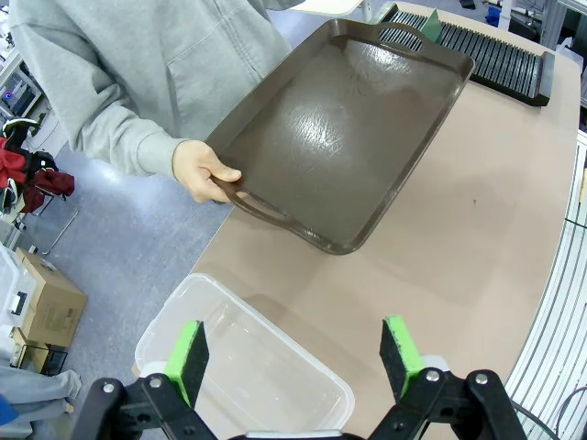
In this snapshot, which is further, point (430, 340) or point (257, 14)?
point (257, 14)

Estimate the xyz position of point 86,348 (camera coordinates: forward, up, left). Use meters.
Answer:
(1.586, -0.724, 1.208)

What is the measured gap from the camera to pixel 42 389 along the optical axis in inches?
48.63

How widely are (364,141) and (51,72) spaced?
502 millimetres

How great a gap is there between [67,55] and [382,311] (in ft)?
2.167

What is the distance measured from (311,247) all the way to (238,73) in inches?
14.05

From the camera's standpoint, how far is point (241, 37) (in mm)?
552

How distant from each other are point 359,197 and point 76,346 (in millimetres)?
1992

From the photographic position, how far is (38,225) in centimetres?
215.3

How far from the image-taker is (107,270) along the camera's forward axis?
1748mm

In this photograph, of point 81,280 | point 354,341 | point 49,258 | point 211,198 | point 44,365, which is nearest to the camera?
point 211,198

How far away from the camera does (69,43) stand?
0.392 meters

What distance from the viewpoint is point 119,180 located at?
200.9cm

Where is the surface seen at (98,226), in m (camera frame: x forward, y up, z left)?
(1.908, -0.012, 1.266)

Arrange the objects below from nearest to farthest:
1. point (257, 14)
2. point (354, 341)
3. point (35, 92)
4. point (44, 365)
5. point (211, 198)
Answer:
point (211, 198) < point (354, 341) < point (257, 14) < point (44, 365) < point (35, 92)

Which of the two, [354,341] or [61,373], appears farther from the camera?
[61,373]

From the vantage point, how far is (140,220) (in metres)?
1.813

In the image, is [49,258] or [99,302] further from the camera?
[49,258]

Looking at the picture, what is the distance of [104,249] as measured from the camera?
1.821m

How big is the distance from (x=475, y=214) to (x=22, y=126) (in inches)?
102.45

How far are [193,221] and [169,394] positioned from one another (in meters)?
1.686

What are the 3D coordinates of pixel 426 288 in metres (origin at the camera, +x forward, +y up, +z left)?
(0.506, -0.103, -0.216)

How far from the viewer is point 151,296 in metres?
1.596
